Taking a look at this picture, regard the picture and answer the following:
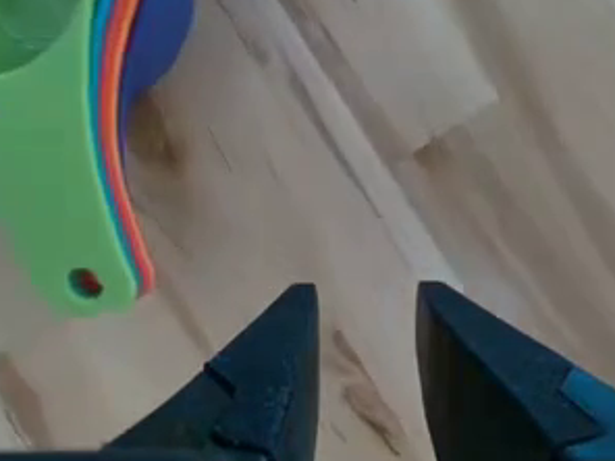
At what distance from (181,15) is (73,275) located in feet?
0.285

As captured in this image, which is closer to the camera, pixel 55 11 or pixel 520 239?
pixel 55 11

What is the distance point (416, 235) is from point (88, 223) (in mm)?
108

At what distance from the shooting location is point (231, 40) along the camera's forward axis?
0.231 metres

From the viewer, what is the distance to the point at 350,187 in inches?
9.14

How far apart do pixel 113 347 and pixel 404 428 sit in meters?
0.112

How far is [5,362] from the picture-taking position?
10.51 inches

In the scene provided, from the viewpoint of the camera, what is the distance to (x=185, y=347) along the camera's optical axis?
0.252 m

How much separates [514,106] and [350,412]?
12.1cm

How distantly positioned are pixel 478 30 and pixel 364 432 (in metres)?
0.146

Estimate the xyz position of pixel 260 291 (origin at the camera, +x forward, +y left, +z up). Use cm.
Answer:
(24.4, 1.7, -2.2)

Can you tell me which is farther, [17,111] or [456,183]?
[456,183]

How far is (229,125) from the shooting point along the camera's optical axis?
0.774 ft

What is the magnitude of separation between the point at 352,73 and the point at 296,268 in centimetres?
7.1

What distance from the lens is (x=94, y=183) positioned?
181mm

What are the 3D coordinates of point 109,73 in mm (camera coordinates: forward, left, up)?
(178, 53, 42)

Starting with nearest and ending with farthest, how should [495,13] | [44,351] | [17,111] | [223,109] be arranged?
1. [17,111]
2. [495,13]
3. [223,109]
4. [44,351]

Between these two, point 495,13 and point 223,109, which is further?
point 223,109

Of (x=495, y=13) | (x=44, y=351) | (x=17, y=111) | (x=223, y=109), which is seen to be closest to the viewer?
(x=17, y=111)

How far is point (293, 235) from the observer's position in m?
0.238

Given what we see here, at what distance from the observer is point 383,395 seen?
242mm

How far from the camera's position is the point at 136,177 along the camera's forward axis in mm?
245

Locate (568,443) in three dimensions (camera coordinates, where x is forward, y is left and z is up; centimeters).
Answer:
(6.0, -2.3, -1.9)
